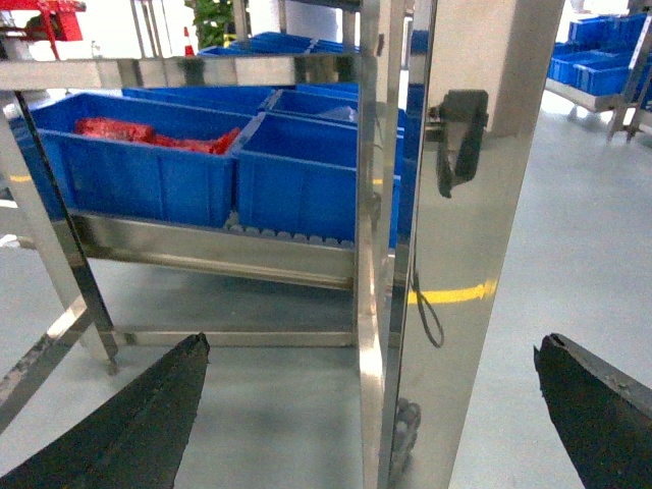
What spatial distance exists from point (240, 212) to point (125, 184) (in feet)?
0.788

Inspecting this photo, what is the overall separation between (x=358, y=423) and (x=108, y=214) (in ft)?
2.219

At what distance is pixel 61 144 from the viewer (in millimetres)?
795

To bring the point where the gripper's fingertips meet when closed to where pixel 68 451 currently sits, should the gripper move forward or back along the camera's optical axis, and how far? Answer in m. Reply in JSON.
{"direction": "back", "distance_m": 0.035}

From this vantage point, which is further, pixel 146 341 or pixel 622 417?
pixel 146 341

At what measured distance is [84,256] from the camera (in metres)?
0.810

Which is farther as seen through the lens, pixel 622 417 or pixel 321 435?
pixel 321 435

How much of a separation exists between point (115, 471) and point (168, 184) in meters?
0.848

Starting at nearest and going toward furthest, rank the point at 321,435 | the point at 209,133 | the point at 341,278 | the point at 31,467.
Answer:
the point at 31,467 < the point at 321,435 < the point at 341,278 < the point at 209,133

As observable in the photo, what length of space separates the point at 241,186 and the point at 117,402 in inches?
31.52

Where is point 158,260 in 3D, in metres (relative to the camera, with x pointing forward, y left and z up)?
(0.895, 0.383, -0.014)

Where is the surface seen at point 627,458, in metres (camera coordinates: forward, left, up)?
(0.072, -0.052, -0.036)

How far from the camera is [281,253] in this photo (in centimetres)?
88.2

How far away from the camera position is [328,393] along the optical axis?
876mm

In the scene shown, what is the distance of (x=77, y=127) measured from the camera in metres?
1.008

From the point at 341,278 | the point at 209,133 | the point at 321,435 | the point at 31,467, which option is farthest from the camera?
the point at 209,133

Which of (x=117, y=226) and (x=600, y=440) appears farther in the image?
(x=117, y=226)

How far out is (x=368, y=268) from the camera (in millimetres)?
744

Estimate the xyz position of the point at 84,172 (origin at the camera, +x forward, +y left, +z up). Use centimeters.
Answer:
(83.2, 51.0, 16.7)

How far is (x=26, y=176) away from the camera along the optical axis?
673 millimetres

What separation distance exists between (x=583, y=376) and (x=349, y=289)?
85.1cm

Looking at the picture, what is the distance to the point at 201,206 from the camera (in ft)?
2.847

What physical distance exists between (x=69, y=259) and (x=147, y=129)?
0.454m

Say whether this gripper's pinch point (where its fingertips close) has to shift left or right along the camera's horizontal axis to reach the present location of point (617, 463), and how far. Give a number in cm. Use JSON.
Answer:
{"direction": "right", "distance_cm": 4.3}

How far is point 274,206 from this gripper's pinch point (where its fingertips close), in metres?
0.796

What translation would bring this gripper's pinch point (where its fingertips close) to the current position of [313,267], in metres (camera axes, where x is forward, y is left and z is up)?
(0.800, 0.052, -0.007)

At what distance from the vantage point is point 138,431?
74mm
